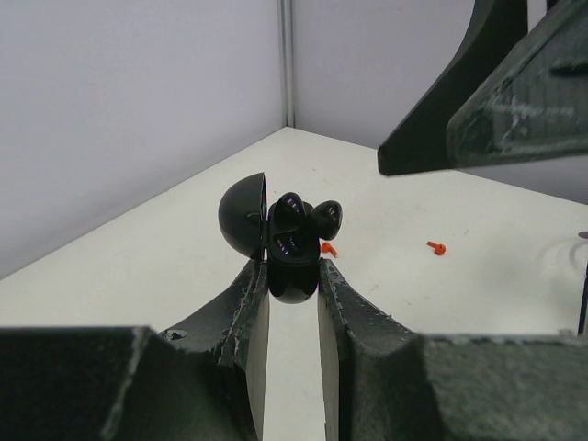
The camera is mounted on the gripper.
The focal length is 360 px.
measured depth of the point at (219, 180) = 30 in.
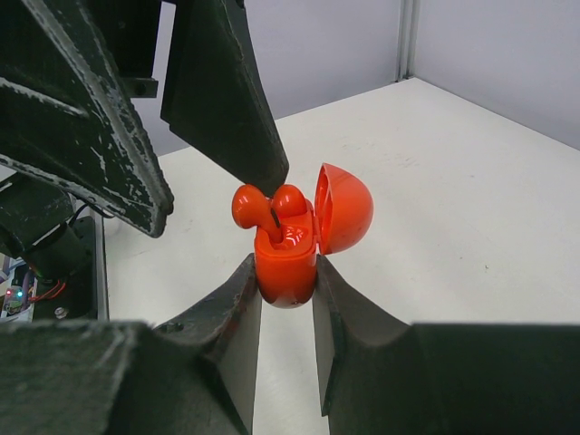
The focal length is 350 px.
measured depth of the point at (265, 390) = 13 in.
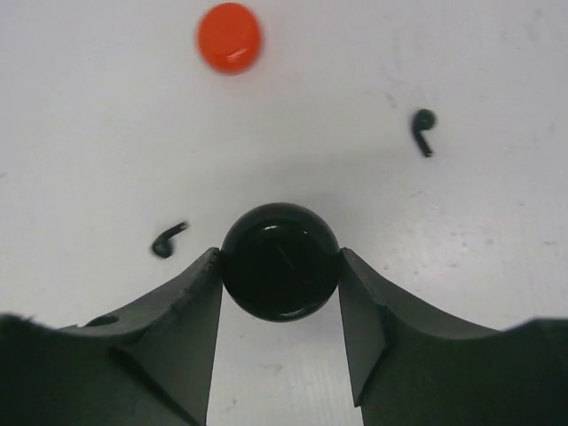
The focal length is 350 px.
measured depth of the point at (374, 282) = 4 in.
